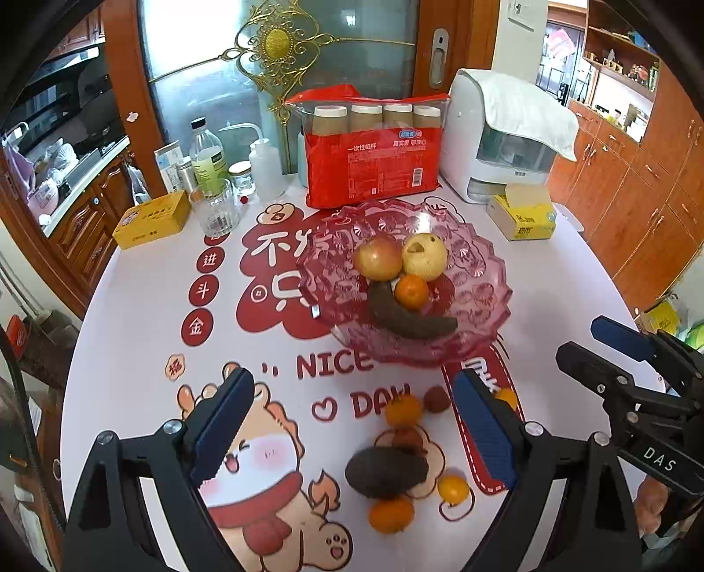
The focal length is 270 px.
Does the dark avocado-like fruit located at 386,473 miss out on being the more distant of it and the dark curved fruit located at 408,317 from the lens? yes
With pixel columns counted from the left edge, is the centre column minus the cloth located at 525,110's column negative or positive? negative
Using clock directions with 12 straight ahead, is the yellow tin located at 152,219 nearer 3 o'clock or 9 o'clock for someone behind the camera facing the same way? 9 o'clock
